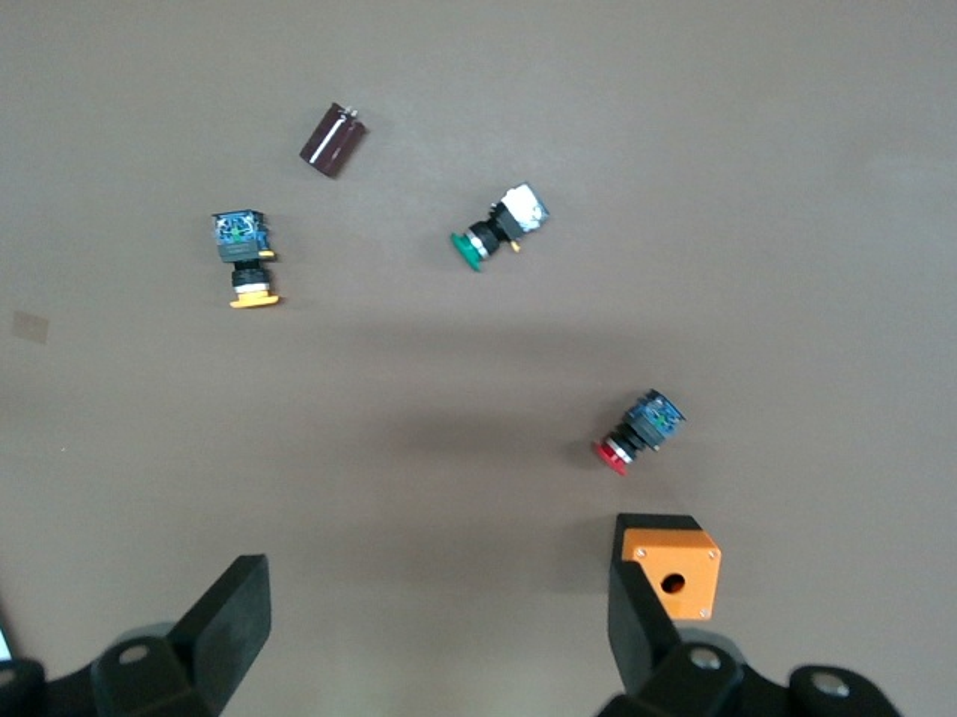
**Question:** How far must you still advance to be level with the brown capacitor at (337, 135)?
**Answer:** 32.0cm

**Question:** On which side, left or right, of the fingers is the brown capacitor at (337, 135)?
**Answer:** left

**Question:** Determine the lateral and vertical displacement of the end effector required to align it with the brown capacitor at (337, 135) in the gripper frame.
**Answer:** left by 10.1cm, then up by 20.3cm

